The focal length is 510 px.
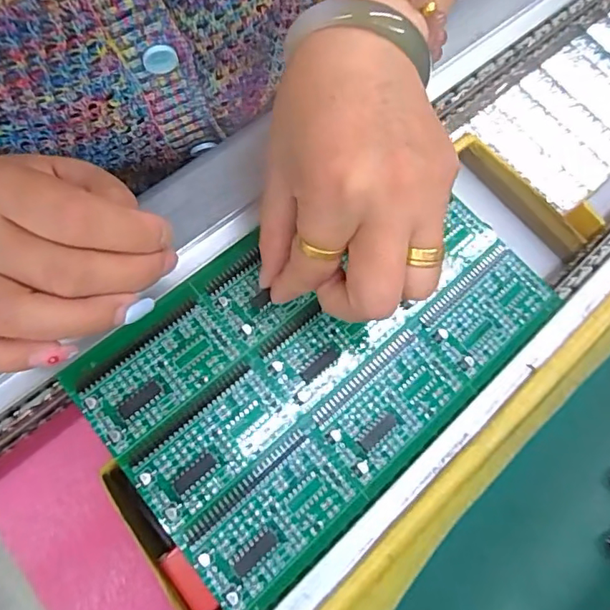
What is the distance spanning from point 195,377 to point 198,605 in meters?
0.12

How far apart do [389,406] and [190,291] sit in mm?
105

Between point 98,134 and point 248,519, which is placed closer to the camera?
point 248,519

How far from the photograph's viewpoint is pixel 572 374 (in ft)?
0.79

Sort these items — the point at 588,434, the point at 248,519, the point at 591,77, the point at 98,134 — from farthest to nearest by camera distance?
the point at 591,77
the point at 98,134
the point at 588,434
the point at 248,519

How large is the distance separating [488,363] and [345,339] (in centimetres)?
6.9

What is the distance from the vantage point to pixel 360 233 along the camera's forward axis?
0.18 metres

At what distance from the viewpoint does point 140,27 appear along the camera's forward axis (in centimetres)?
22.7

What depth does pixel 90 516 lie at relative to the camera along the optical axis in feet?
0.95

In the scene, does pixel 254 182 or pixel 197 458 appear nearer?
pixel 197 458

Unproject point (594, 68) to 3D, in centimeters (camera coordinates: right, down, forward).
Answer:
(25.4, -20.8, 44.8)

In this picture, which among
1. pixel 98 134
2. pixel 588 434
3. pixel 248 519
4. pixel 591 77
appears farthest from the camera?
pixel 591 77

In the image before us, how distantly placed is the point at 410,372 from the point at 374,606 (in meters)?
0.09

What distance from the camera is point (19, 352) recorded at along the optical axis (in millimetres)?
170

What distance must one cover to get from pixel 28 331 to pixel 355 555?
0.15 m

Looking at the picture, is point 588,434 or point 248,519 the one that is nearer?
point 248,519

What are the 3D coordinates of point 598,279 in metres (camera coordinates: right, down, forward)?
(0.150, -0.014, 0.270)

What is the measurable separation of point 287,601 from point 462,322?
14.3 cm

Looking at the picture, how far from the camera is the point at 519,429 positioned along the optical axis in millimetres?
227

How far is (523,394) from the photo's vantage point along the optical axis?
0.782 ft

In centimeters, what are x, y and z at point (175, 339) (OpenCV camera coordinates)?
(-5.9, 1.5, 23.3)

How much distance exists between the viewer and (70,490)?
0.29 metres

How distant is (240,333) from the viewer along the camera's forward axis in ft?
0.78
